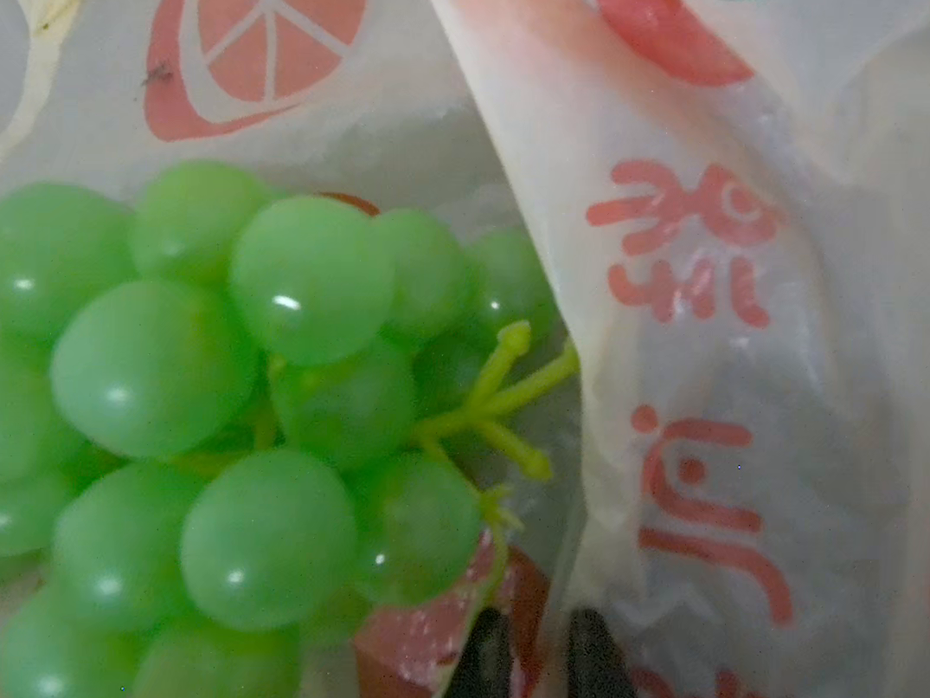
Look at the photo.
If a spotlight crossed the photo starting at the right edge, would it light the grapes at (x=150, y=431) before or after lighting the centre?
After.
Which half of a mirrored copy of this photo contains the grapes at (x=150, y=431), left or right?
Right.
